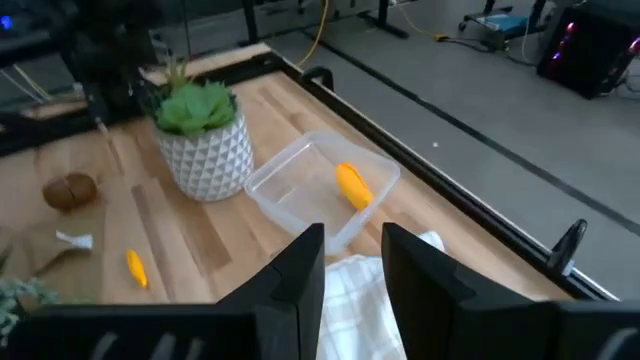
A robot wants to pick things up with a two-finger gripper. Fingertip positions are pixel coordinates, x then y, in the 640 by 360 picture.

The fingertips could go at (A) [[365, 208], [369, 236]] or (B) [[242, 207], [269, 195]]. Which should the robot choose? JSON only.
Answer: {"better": "B", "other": "slips"}

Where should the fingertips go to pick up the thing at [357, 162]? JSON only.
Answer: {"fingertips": [[353, 212], [381, 232]]}

